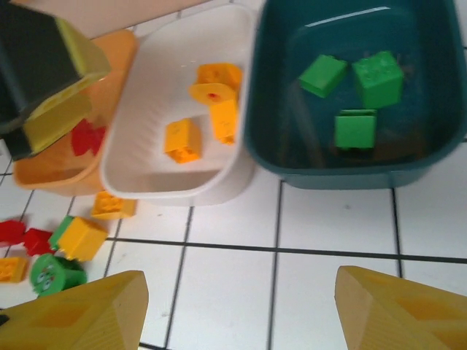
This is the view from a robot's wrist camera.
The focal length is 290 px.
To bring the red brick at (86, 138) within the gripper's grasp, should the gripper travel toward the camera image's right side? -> no
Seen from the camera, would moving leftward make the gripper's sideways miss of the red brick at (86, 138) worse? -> no
